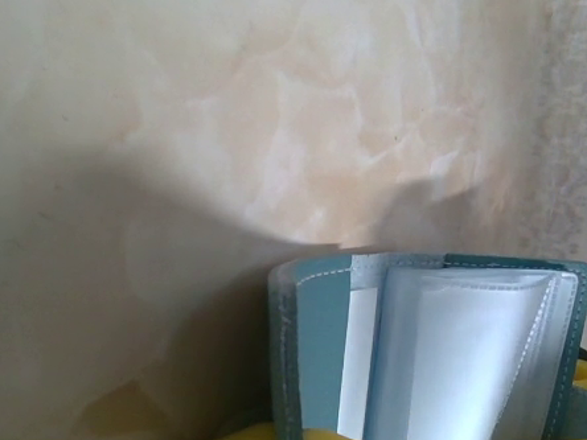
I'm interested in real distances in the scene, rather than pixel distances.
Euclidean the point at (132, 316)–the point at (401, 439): 0.081 m
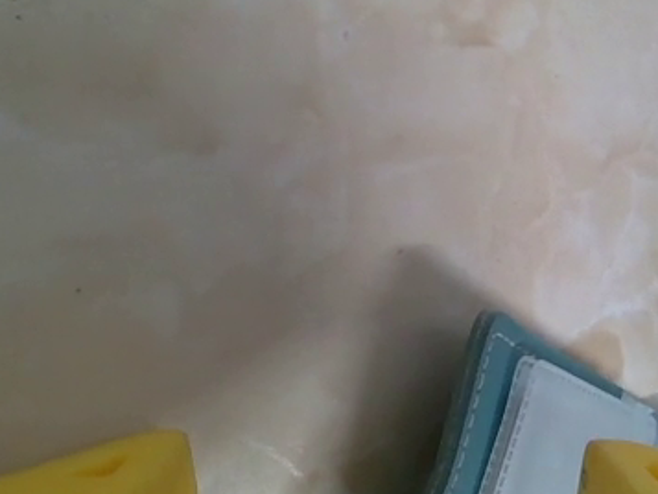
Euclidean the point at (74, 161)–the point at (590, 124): 0.103 m
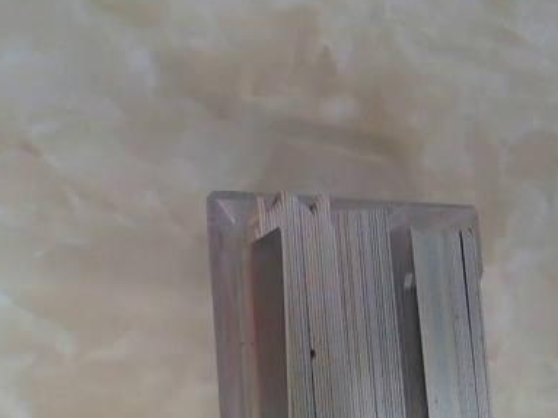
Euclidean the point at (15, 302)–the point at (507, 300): 0.201 m
